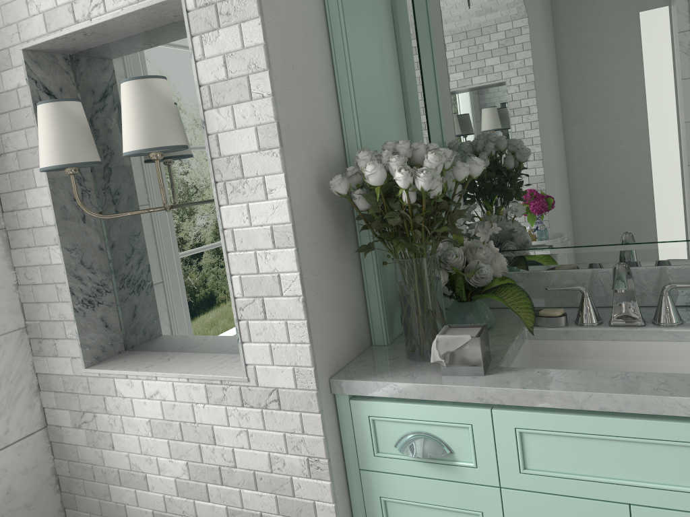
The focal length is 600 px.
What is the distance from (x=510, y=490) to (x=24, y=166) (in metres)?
1.83

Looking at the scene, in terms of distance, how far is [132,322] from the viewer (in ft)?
7.19

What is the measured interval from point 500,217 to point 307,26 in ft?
3.10

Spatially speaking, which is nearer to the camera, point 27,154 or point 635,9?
point 635,9

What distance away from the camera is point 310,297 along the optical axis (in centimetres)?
165

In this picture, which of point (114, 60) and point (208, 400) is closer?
point (208, 400)

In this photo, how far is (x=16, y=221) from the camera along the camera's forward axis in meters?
2.11

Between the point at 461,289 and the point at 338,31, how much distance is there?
0.90m

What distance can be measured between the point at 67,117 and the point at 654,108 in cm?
181

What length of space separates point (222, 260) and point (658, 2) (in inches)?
61.8

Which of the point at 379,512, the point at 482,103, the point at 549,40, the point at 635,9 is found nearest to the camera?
the point at 379,512

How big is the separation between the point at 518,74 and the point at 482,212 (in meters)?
0.49

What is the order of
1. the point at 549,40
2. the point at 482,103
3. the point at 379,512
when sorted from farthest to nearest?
the point at 482,103, the point at 549,40, the point at 379,512

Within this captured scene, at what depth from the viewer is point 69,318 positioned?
81.3 inches

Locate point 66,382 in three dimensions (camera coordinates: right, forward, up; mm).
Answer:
(-994, 2130, -531)

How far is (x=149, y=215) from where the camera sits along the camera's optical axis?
6.76 feet

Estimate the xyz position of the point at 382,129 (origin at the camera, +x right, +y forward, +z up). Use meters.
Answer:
(0.13, 2.02, 0.35)

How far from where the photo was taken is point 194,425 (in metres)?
1.88

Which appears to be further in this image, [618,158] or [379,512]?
[618,158]

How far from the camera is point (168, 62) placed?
1913 mm

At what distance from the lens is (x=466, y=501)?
5.17ft

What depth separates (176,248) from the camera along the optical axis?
2.03 meters

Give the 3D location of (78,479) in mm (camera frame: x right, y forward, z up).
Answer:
(-981, 2198, -907)
